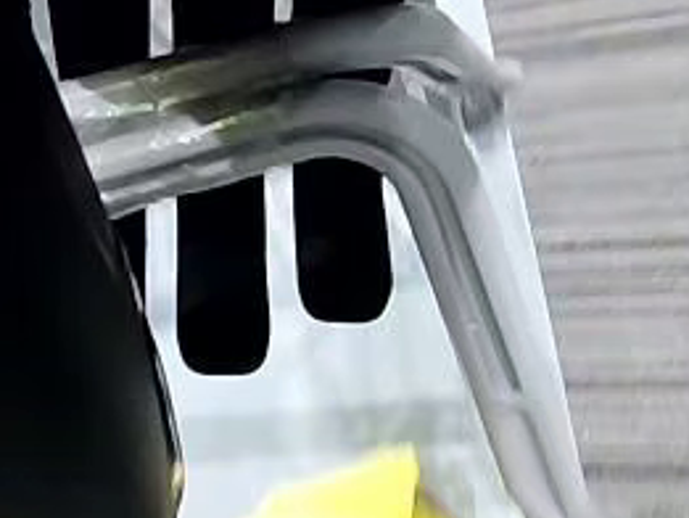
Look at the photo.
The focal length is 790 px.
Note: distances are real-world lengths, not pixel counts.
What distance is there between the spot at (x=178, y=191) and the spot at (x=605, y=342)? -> 669 mm
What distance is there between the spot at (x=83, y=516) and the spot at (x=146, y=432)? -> 12 mm
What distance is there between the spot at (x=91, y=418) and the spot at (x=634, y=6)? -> 984 mm
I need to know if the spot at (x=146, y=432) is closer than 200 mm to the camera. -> Yes
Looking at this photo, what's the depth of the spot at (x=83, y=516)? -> 88 mm
